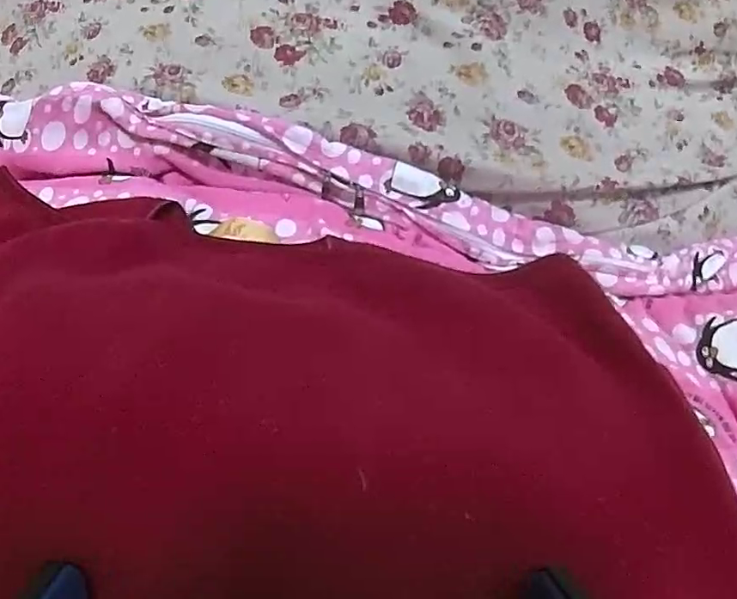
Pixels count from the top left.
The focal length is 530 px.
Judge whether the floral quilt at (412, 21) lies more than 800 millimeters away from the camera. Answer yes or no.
no
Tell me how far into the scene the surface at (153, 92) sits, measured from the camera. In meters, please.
0.360 meters
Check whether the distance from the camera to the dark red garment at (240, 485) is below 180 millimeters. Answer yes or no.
yes
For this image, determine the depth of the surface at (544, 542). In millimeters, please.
116 millimeters
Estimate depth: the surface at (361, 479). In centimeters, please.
12.3 centimeters
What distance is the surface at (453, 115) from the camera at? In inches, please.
14.8 inches
